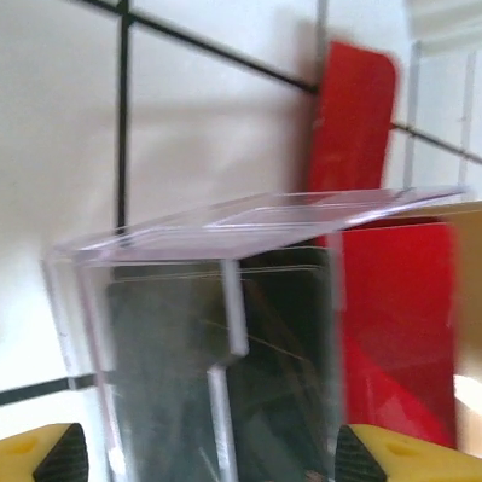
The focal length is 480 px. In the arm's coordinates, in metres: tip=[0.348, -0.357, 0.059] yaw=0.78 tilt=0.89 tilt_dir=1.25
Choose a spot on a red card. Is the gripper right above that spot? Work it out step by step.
Red card: pixel (398, 314)
Going straight down, the gripper lands at: (71, 386)
Offset right in the image ≈ 0.069 m
Offset up in the image ≈ 0.017 m
Image right, in the arm's axes = (cos(yaw), sin(yaw)) = (cos(0.78), sin(0.78)) = (0.711, 0.703)
Image up, in the arm's axes = (-sin(yaw), cos(yaw)) = (-0.703, 0.711)
Move = offset right × image right + offset up × image up = 0.069 × (0.711, 0.703) + 0.017 × (-0.703, 0.711) = (0.037, 0.061) m
Target = tip + move = (0.348, -0.357) + (0.037, 0.061) = (0.385, -0.296) m
Length of the move = √(0.037² + 0.061²) = 0.071 m
Lined up (within 0.02 m)? 0.071 ≥ 0.02, so no
